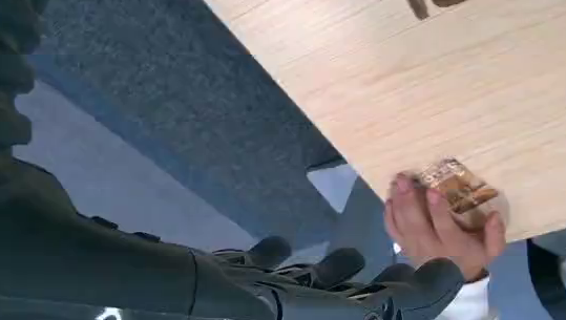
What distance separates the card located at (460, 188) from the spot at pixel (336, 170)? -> Approximately 1.1 m.
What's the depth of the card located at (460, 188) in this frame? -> 0.4 m, roughly.
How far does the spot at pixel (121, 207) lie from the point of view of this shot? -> 2.0 m or so.
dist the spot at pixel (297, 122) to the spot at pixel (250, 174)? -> Around 0.3 m, point to point.
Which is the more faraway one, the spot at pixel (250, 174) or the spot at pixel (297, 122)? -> The spot at pixel (250, 174) sits farther back.
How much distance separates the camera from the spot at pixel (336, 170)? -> I'd estimate 1.6 m.
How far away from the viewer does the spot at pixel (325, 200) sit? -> Its depth is about 1.8 m.
